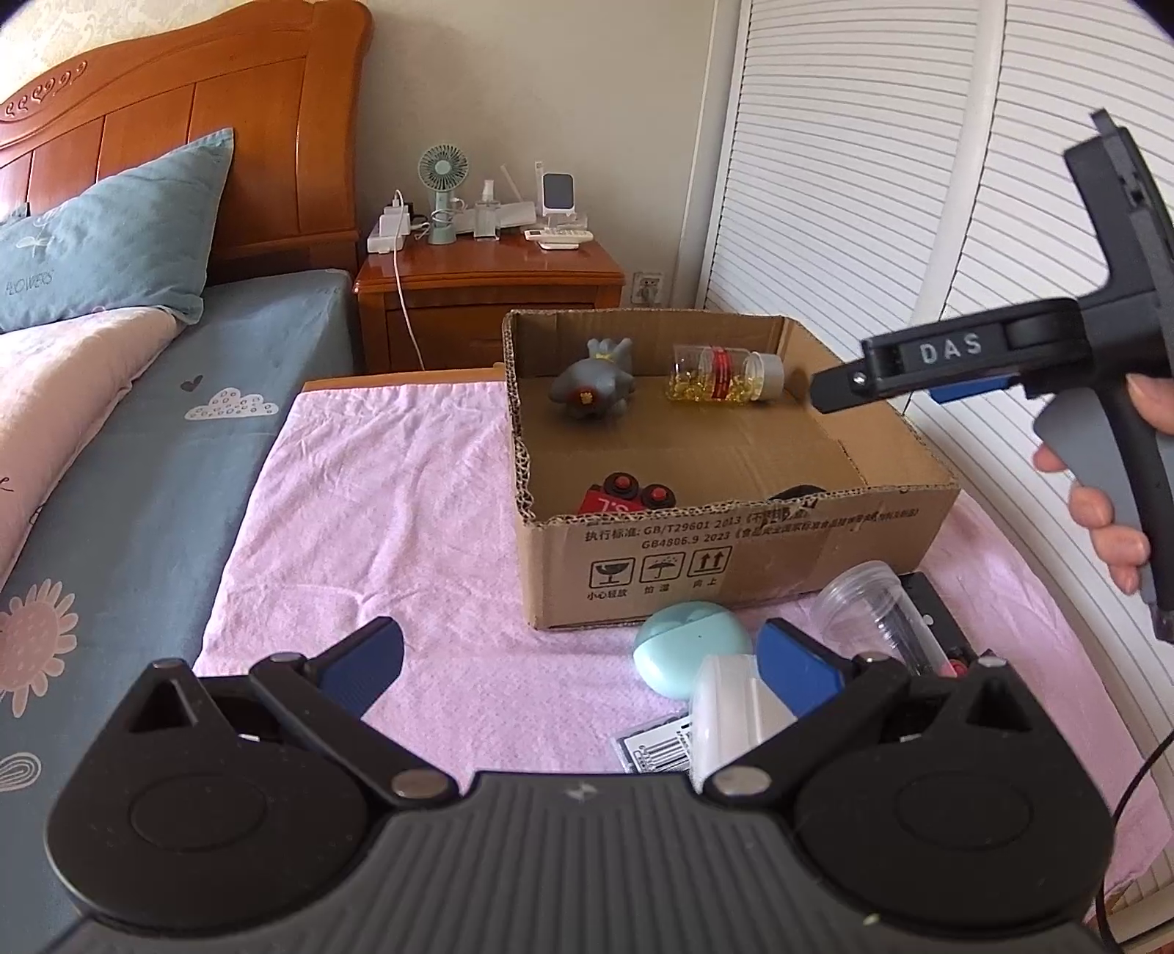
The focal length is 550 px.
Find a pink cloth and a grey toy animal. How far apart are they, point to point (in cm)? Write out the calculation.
Pink cloth: pixel (381, 505), depth ≈ 33.3 cm
Grey toy animal: pixel (596, 385), depth ≈ 36.3 cm
Difference across the image ≈ 15.9 cm
Depth difference = 36.3 − 33.3 = 3.0 cm
Total distance = √(difference across the image² + depth difference²) = √(15.9² + 3.0²) = 16.2 cm
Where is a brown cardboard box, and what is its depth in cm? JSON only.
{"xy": [731, 544], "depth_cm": 25.0}
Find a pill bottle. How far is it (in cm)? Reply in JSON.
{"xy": [706, 372], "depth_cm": 40.1}
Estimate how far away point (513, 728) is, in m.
0.23
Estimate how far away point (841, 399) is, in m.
0.20
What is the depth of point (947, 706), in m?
0.07
